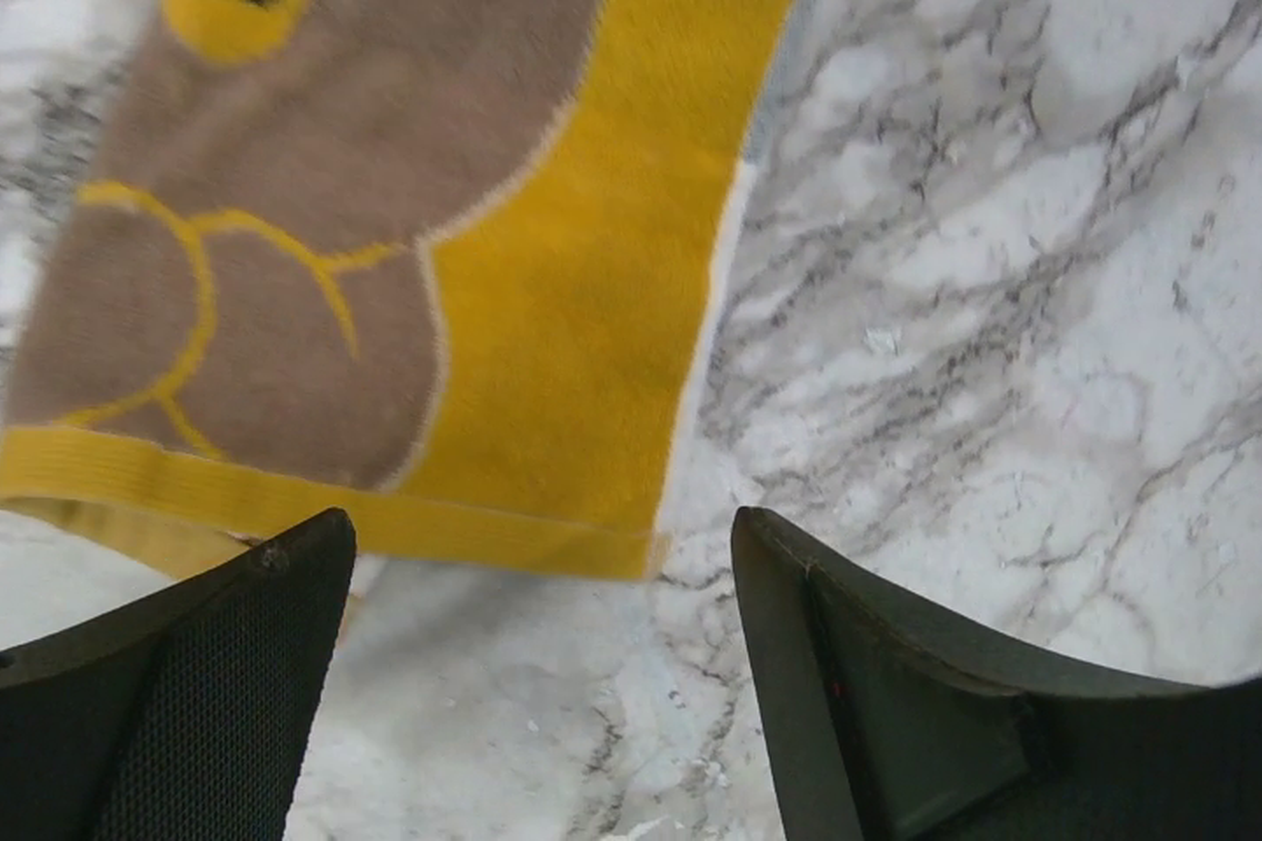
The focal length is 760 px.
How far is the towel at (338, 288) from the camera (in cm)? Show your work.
Physical size ≈ 16.2 cm
Edge pixels: (41, 287), (722, 290)
Size in pixels = √((722 − 41)² + (290 − 287)²) = 681 px
Distance from the camera = focal length × physical size ÷ size in pixels = 760 × 16.2 ÷ 681 = 18.1 cm
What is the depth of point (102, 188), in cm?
17.1
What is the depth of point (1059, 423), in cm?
22.4
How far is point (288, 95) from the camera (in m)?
0.18
